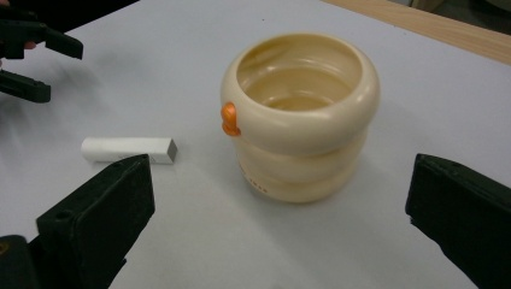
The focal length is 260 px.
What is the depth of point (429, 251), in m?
0.182
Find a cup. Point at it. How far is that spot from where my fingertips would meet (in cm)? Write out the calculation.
Where the fingertips would meet: at (275, 159), depth ≈ 11.2 cm
Cup: at (301, 113), depth ≈ 14.2 cm
Forward = object depth - fingertip depth = 14.2 - 11.2 = 3.0 cm
Right of the fingertips ≈ 1.7 cm
Down from the fingertips ≈ -2.3 cm
Distance = √(forward² + right² + down²) = √(3.0² + 1.7² + (-2.3)²) = 4.1 cm
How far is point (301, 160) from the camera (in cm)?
16.0
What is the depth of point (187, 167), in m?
0.249
